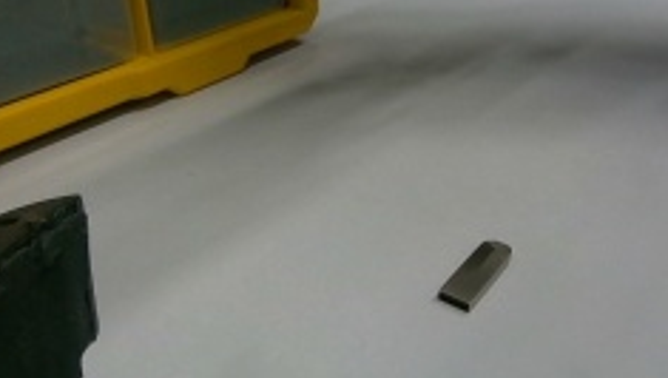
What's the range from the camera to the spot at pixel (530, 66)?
15.7 in.
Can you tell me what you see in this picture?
A small metallic object like a USB stick lies on a pale surface, with part of a yellow-framed case at the top left and a dark gripper finger at the lower left.
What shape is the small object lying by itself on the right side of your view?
It is a slim, elongated bar with a flat rectangular end.
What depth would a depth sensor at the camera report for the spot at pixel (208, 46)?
14.4 in.
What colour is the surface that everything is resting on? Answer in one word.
White
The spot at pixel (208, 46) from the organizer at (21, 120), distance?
4.6 in.
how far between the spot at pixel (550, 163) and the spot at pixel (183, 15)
8.6 in.
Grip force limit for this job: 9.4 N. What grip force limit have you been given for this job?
9.4 N
